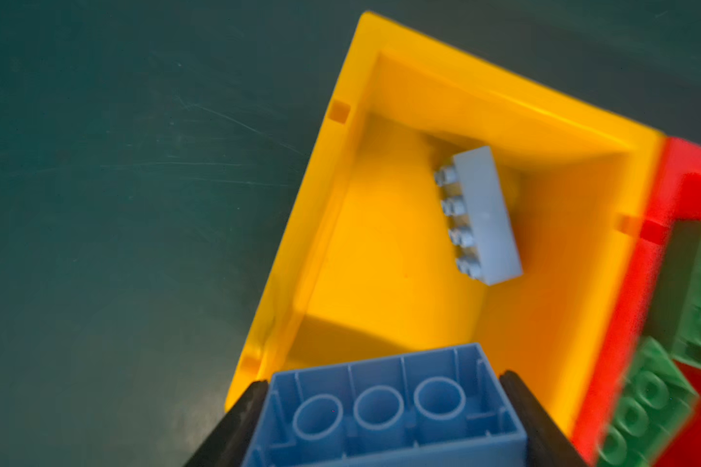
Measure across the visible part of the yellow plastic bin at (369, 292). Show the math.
Real span ≈ 12.4 cm
Opposite edges: (293, 208), (608, 319)
Apparent span = √((608 - 293)² + (319 - 208)²) = 334 px
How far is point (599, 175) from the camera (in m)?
0.133
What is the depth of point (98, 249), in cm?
18.9
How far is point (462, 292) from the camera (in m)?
0.197
